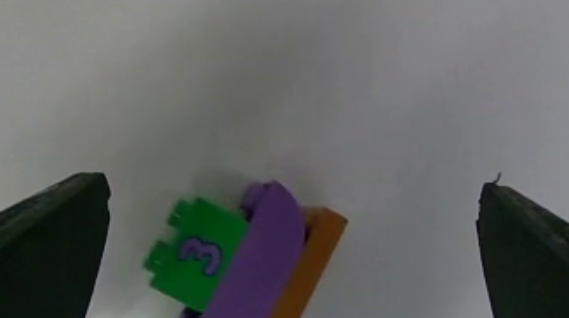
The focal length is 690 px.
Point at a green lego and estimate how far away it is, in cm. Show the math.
Location: (187, 263)
Endpoints: (168, 296), (216, 208)
Size in pixels = sqrt((216 - 168)**2 + (296 - 208)**2) = 100 px
Real size ~ 3.2 cm
Distance = focal length * real size / size in pixels = 690 * 3.2 / 100 = 22.1 cm
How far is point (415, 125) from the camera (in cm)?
27.2
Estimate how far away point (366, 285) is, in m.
0.260
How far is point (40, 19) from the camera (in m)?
0.250
